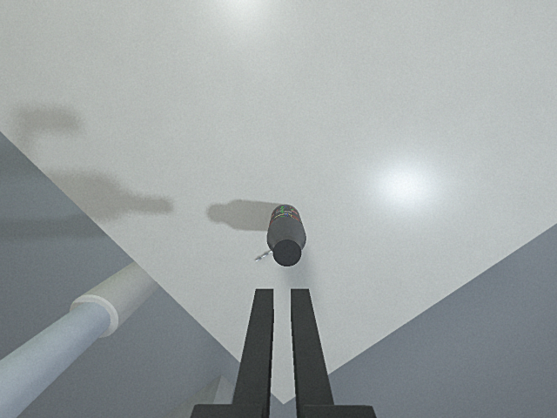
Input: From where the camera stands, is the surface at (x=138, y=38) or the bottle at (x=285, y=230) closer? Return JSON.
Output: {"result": "bottle at (x=285, y=230)"}
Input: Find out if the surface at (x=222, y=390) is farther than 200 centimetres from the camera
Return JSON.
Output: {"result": false}
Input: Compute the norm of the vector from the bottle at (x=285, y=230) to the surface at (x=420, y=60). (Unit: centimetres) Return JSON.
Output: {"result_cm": 32.4}
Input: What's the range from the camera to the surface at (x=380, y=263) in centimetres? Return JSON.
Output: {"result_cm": 38.6}
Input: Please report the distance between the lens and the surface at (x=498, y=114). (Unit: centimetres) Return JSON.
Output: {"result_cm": 33.4}
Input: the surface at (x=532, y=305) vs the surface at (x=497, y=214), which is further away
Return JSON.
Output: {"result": "surface at (x=532, y=305)"}
